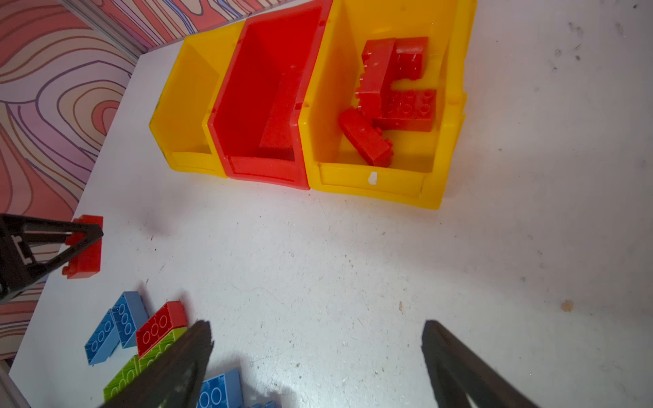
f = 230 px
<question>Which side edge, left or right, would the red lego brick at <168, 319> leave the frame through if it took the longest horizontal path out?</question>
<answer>Right</answer>
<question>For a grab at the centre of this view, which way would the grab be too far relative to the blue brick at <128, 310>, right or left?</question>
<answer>Right</answer>
